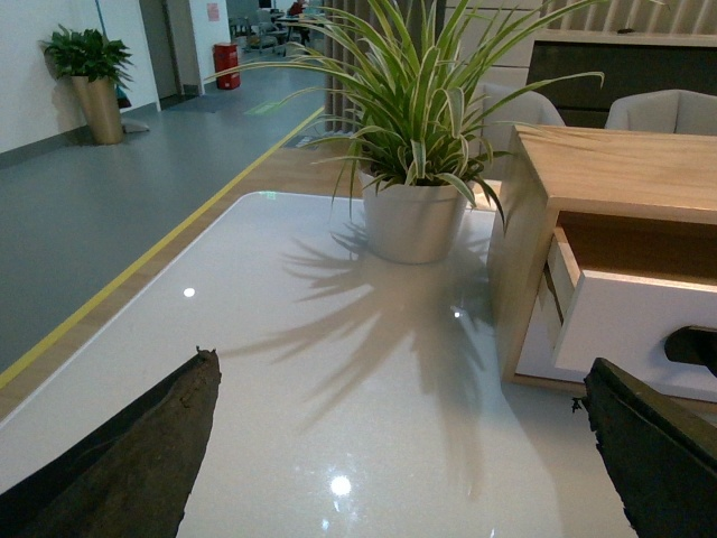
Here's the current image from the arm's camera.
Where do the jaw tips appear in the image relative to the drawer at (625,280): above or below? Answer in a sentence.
In the image, the jaw tips are below the drawer at (625,280).
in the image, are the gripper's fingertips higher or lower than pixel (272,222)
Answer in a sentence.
In the image, the gripper's fingertips appear lower than pixel (272,222).
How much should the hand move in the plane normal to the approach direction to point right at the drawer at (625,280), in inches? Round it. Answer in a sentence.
To line the gripper up with the drawer at (625,280) in its own frame, it should move 6 in to the right and 3 in down.
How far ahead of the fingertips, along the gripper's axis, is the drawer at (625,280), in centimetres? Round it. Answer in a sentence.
To be level with the drawer at (625,280), the gripper must still advance 16 cm.
